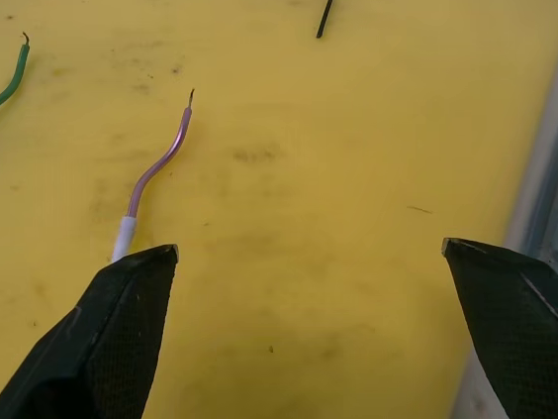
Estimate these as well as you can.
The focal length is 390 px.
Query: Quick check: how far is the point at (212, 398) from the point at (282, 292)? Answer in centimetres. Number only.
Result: 3.8
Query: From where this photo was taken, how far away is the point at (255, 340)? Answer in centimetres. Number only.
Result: 11.7
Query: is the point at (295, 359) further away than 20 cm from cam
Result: no
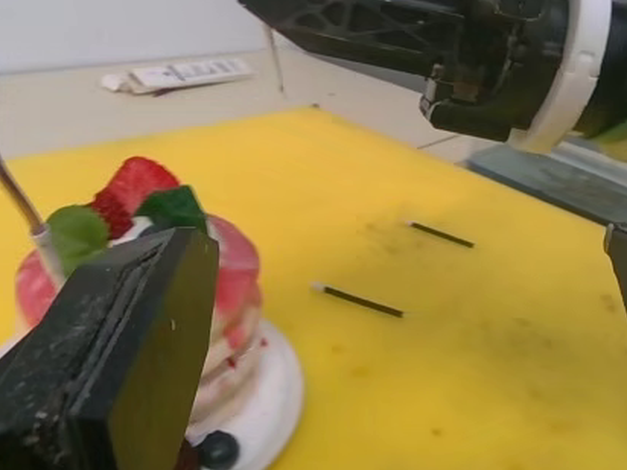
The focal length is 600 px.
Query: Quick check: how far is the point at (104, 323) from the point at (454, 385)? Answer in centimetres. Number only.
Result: 22.6
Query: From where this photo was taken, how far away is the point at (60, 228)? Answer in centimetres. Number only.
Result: 19.0
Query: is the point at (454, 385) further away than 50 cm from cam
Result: no
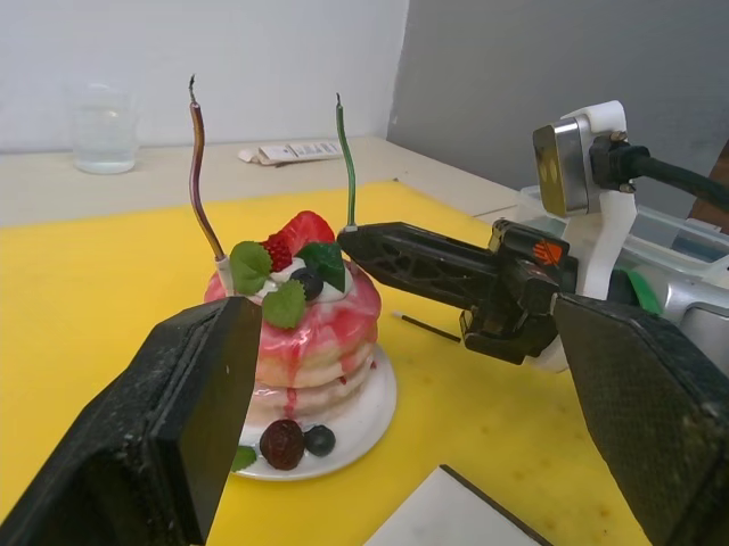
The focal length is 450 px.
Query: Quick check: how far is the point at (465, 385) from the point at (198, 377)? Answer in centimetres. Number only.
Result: 23.2
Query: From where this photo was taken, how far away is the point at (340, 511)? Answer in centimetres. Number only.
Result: 19.3
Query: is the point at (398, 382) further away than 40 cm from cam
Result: no
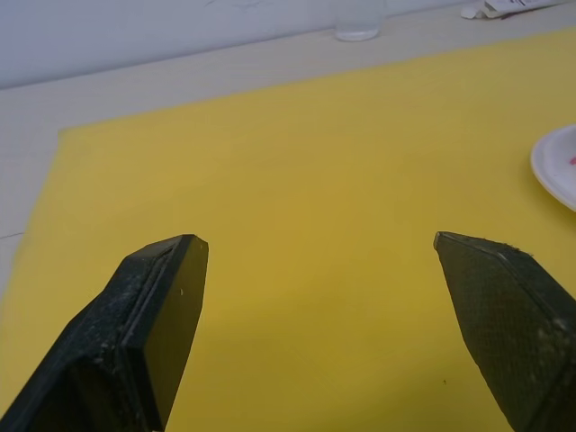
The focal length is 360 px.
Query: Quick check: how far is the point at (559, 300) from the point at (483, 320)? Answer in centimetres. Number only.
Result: 1.8
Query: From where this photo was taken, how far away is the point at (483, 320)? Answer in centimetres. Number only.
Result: 7.7
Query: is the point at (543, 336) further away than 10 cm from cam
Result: no
